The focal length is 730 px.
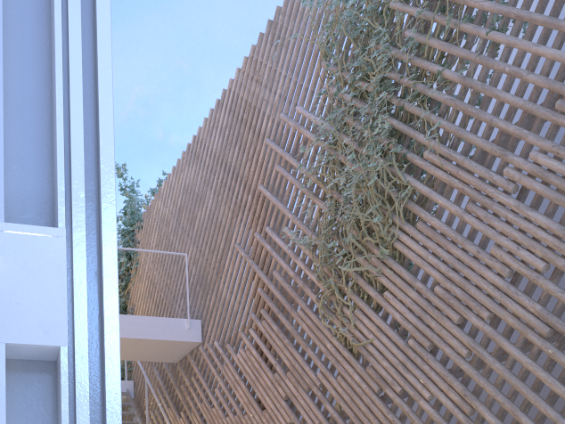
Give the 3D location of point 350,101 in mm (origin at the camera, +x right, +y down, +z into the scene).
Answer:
(309, -470, 3861)

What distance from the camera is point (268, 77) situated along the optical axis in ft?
16.3

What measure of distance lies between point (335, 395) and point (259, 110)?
2116 mm

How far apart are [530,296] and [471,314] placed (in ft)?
0.72

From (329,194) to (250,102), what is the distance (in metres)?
1.57

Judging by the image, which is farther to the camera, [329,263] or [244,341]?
[244,341]

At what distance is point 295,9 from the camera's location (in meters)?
4.74

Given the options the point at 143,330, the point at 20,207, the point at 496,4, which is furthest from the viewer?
the point at 143,330

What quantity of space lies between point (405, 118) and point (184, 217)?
2.76 meters

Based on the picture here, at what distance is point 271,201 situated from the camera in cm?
461

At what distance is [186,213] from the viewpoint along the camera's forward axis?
590 cm

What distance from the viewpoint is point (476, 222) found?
2895 mm

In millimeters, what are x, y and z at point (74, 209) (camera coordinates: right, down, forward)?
(-284, -4, 1058)

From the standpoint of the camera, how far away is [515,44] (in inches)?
116

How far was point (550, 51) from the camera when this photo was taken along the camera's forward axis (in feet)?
9.13

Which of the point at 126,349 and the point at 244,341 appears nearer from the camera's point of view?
the point at 244,341

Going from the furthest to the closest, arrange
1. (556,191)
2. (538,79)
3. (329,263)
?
(329,263) → (538,79) → (556,191)

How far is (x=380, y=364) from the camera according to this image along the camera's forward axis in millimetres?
3234

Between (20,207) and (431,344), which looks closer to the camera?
(20,207)

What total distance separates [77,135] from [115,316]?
260 millimetres

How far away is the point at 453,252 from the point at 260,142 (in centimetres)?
215

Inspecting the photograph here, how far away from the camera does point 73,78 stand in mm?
1146

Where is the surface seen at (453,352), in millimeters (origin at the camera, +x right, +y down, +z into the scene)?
(652, 510, 2835)
